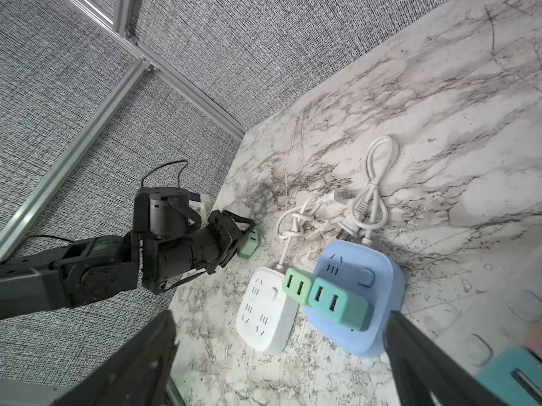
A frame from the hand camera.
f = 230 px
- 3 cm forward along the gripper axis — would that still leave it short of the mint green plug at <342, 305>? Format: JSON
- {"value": true}
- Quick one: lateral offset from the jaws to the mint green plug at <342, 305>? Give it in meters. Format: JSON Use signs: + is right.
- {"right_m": 0.049}
